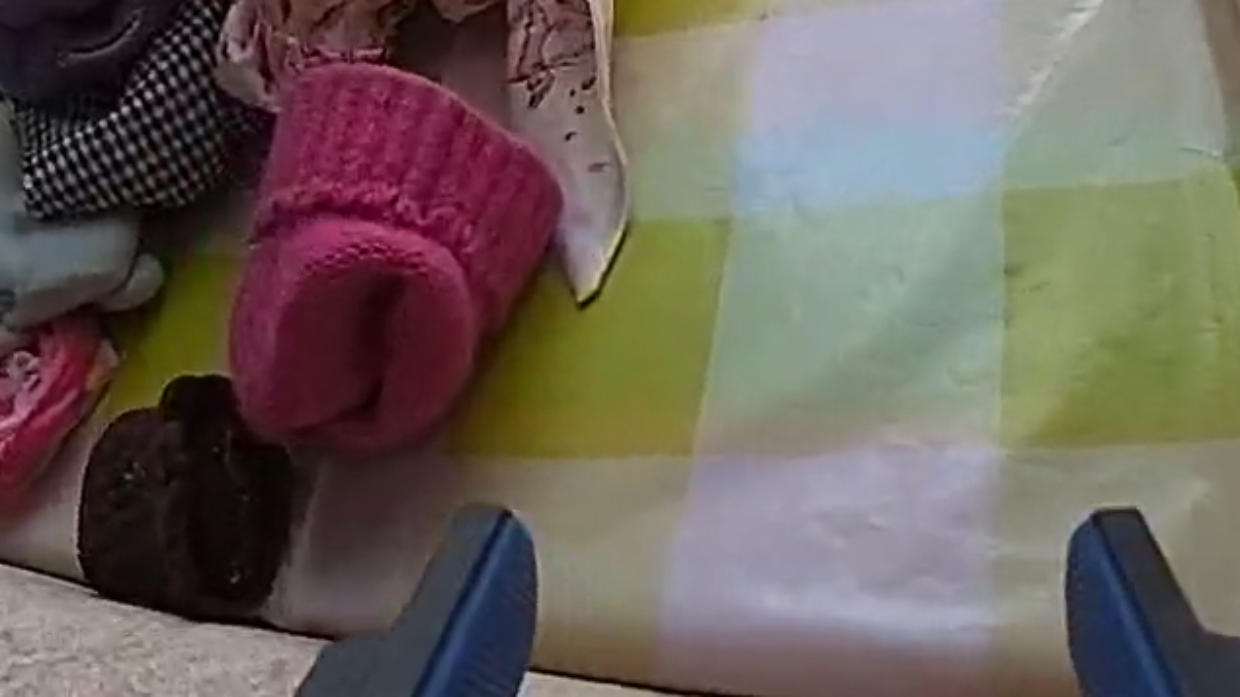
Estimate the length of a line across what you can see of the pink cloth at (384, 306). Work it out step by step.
Physical span ~ 7.4 cm
Edge pixels: (350, 453), (437, 84)
Span in the image = sqrt((437 - 350)**2 + (453 - 84)**2) = 379 px
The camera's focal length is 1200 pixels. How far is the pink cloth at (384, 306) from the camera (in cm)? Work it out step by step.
Depth = focal length * physical span / span in the image = 1200 * 7.4 / 379 = 23.4 cm
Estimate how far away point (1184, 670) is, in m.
0.09
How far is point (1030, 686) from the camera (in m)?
0.18
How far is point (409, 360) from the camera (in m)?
0.21
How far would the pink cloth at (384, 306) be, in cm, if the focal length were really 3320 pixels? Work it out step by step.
Depth = focal length * physical span / span in the image = 3320 * 7.4 / 379 = 64.8 cm
